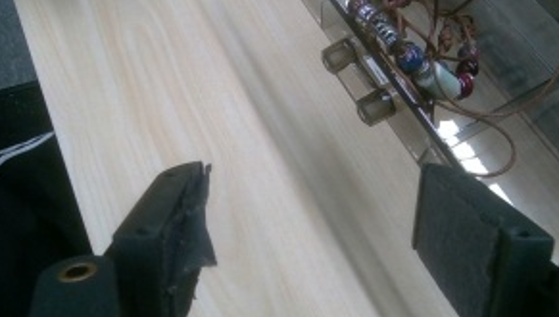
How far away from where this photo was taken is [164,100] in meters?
0.24

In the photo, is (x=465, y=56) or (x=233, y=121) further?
(x=233, y=121)

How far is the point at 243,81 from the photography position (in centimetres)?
24.1

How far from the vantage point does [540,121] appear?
0.23 m

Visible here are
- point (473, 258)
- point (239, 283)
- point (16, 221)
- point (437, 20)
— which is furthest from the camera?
point (16, 221)

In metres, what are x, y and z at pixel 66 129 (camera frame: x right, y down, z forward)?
(-0.120, -0.016, 0.233)

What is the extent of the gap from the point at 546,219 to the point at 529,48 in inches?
3.94

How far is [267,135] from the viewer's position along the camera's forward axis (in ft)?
0.75

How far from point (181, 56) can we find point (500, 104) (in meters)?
0.18

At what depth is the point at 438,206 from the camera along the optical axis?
0.09 meters

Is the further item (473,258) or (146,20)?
(146,20)

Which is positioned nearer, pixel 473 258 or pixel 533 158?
pixel 473 258

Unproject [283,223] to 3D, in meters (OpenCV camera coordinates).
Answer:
(0.002, 0.033, 0.211)

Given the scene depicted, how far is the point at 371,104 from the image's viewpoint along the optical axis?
0.483ft

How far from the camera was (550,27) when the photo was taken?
0.809 ft

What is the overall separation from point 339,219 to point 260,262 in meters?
0.04

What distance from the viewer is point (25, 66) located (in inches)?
37.07

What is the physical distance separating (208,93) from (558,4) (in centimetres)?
21.5

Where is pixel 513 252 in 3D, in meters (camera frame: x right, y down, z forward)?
(0.039, 0.016, 0.069)

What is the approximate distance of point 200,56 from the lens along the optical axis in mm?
249

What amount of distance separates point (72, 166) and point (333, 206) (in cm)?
14.2

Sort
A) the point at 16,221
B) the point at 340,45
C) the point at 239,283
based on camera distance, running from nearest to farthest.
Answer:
the point at 340,45
the point at 239,283
the point at 16,221

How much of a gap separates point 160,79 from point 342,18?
0.13 metres
